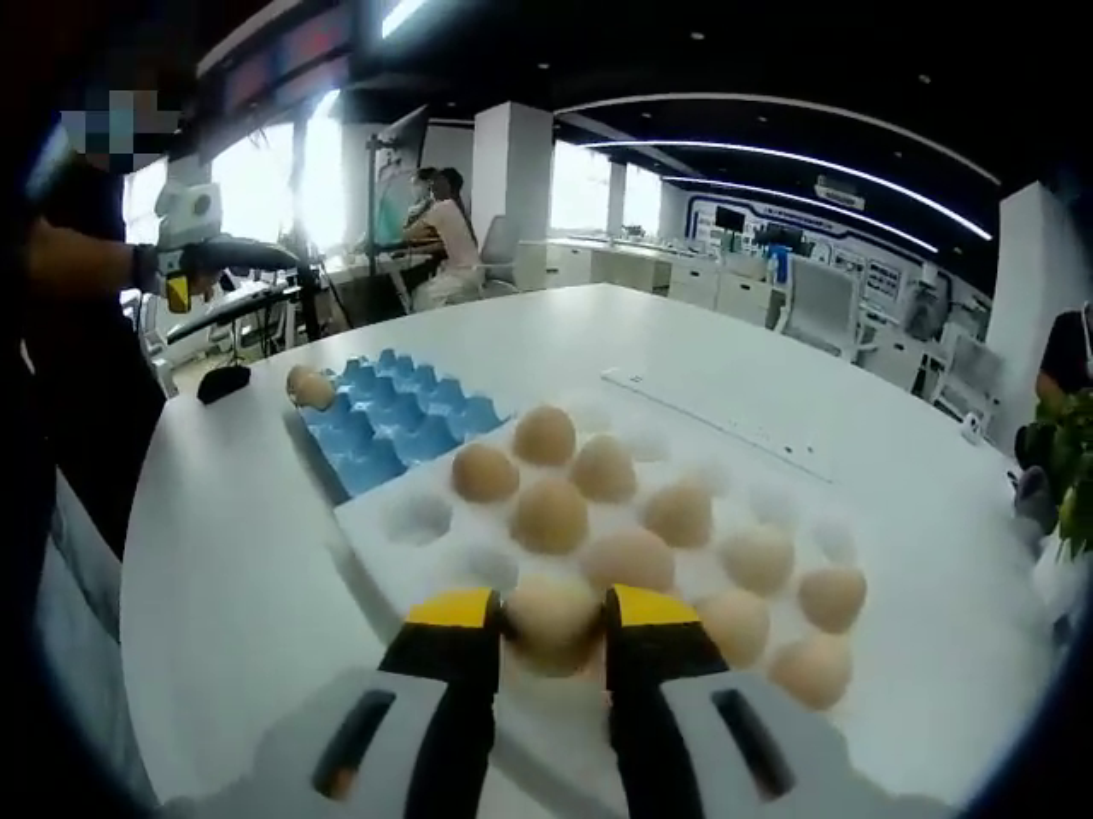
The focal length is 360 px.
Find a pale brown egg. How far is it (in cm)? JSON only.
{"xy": [543, 439], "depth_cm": 22.9}
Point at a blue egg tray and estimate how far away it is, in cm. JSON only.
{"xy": [397, 417], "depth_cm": 28.3}
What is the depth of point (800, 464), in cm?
28.4
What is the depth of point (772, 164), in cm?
408.2
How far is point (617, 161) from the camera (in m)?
5.441
